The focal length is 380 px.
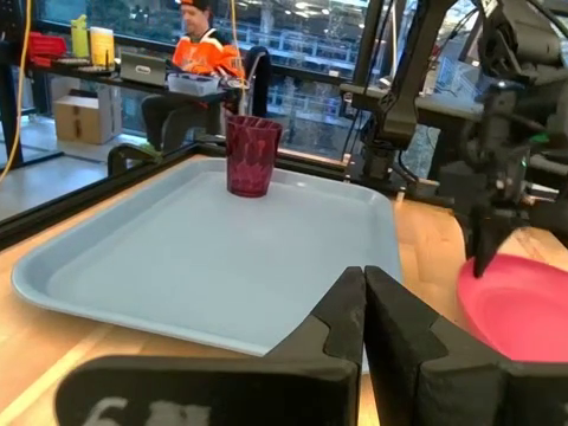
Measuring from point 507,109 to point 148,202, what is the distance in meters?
0.461

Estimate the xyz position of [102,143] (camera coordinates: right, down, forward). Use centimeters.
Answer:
(-145.0, -55.7, 325.1)

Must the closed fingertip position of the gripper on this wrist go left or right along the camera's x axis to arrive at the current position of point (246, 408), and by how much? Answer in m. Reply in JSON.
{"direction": "left", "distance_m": 0.026}

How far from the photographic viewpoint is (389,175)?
0.750m

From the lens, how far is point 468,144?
421 millimetres

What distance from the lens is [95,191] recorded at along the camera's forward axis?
54.1cm

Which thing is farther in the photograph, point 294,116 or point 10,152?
point 294,116

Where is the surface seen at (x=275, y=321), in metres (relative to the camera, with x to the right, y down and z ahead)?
(-0.007, 0.103, 0.367)

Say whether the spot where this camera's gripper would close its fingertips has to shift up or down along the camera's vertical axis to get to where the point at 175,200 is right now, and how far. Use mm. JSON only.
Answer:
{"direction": "up", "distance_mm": 38}

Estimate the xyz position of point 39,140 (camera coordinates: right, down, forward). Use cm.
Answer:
(-190.8, -57.1, 321.9)

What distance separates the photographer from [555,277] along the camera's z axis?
0.455 metres

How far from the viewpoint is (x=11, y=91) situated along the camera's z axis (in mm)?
2635

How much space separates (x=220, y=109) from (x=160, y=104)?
0.344 meters

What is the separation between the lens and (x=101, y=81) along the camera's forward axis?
6.490ft

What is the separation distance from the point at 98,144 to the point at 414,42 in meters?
3.164

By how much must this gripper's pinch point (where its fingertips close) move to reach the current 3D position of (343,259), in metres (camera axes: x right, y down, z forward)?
(0.057, 0.041, 0.389)

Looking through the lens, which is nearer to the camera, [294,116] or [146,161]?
[146,161]

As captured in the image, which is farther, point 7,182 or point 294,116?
point 294,116

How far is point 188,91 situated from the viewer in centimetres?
206.8

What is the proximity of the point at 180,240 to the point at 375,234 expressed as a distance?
0.923 ft

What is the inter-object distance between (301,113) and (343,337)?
3492 mm

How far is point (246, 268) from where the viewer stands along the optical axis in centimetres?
44.6

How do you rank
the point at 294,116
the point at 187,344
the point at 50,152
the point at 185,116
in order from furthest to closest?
the point at 294,116, the point at 50,152, the point at 185,116, the point at 187,344

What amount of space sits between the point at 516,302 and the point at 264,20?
335.4 cm

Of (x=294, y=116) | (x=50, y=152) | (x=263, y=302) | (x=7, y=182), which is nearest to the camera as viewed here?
(x=263, y=302)

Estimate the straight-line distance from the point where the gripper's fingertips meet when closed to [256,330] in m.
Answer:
0.264

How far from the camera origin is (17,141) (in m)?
2.584
